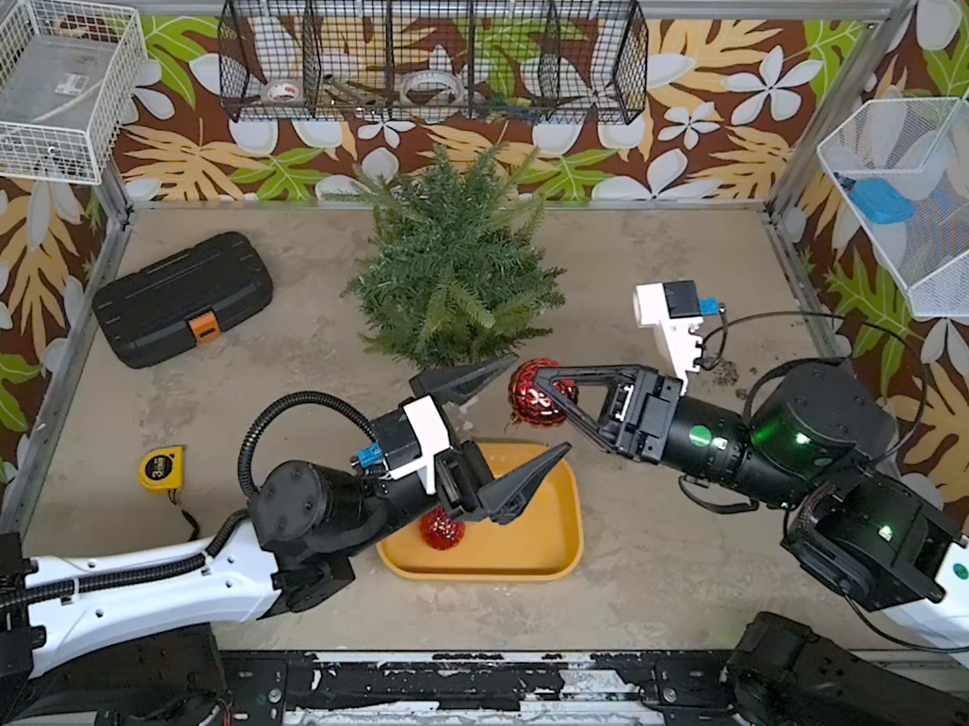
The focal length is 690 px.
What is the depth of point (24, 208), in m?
0.981
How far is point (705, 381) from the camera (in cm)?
101.2
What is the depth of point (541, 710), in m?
0.752
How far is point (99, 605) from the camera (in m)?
0.460
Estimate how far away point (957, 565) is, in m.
0.453
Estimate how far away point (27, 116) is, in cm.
82.7
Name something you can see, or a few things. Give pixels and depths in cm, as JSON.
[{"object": "blue object in basket", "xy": [883, 201], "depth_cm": 87.0}, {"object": "black wire basket", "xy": [311, 42], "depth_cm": 98.1}, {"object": "white wire basket", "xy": [37, 89], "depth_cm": 87.2}, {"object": "black plastic tool case", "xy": [164, 307], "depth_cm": 102.4}, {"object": "white tape roll", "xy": [432, 83], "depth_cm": 100.5}, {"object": "black base rail", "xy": [298, 688], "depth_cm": 76.2}]
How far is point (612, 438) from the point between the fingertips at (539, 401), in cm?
6.6
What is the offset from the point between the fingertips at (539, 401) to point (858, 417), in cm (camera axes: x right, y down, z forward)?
18.2, -0.9, -10.4
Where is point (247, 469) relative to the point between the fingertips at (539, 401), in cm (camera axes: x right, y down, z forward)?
-22.1, 4.5, -3.0
